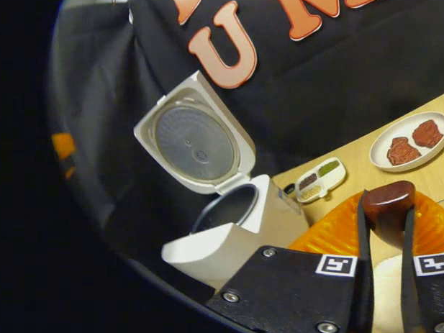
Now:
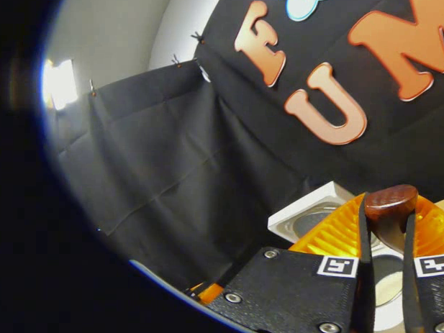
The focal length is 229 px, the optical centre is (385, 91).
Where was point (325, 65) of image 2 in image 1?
[232, 3]
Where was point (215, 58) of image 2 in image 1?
[144, 0]
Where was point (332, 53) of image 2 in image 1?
out of view
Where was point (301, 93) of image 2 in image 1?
[205, 30]
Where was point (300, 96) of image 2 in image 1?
[204, 33]
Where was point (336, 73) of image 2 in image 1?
[240, 11]
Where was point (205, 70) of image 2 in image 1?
[132, 12]
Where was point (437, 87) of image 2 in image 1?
[325, 30]
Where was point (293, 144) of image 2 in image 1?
hidden
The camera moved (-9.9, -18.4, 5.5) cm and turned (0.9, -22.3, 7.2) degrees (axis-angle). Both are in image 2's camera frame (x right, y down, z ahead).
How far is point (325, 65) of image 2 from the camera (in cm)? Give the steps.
Match in image 1: (232, 3)
Lens distortion: too large to triangulate
Estimated depth ≈ 76.1 cm
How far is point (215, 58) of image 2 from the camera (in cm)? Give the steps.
Match in image 1: (144, 0)
Lens distortion: too large to triangulate
Estimated depth ≈ 93.5 cm
